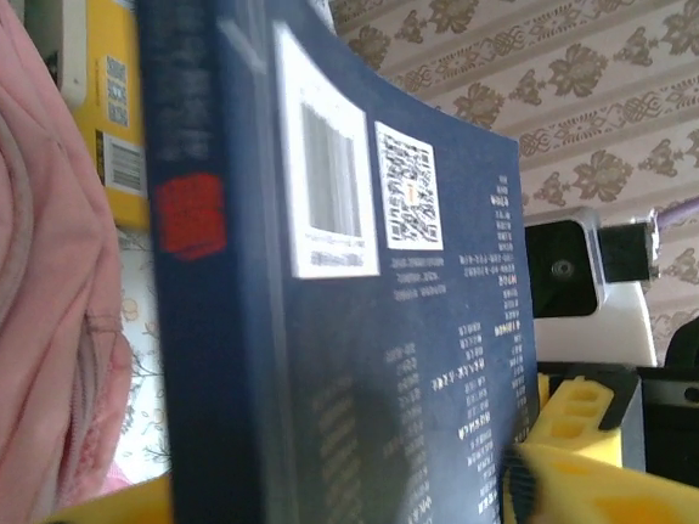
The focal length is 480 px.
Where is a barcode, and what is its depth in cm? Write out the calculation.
Location: (409, 176)
Edge pixels: (404, 134), (415, 250)
Size in pixels = sqrt((415 - 404)^2 + (250 - 134)^2) = 117 px
True size ≈ 2.1 cm
Depth = focal length * true size / size in pixels = 480 * 2.1 / 117 = 8.6 cm
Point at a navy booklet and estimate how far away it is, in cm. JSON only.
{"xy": [347, 325], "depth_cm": 6.4}
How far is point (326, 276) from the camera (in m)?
0.06
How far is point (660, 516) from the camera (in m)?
0.07
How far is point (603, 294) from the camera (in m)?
0.19
